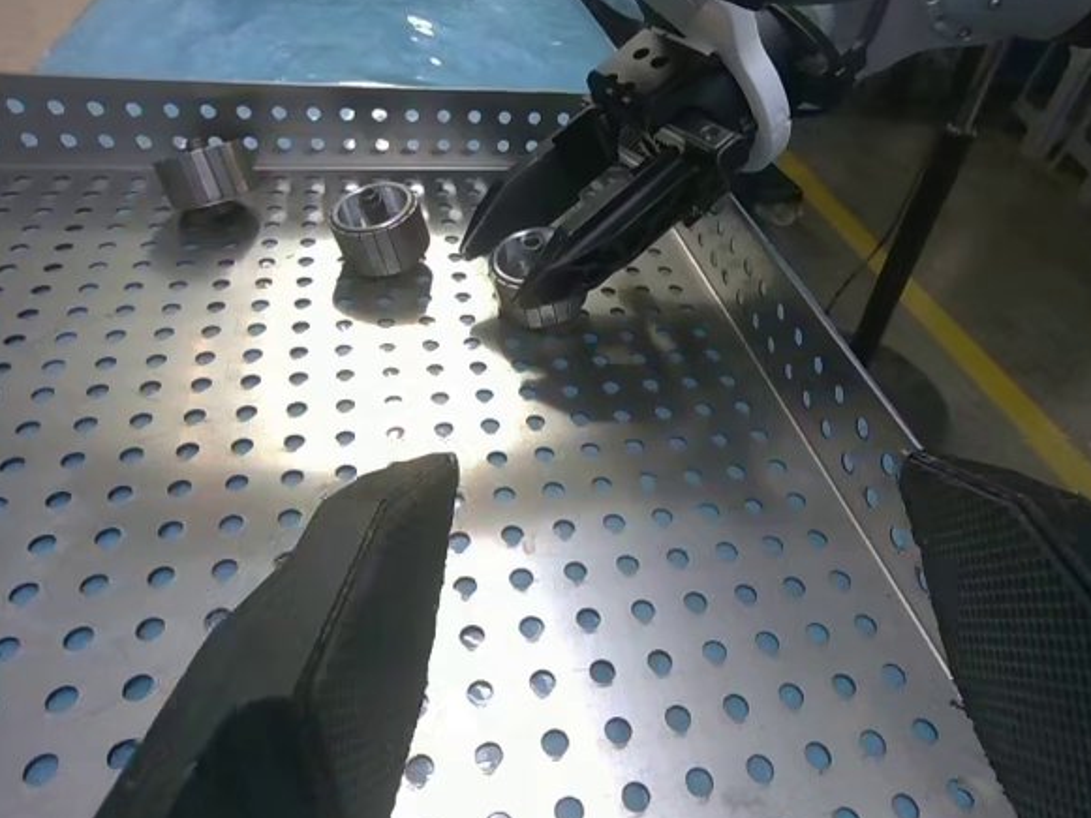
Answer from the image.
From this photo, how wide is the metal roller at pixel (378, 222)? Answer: about 1.3 inches
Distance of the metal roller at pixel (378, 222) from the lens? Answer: about 11.4 inches
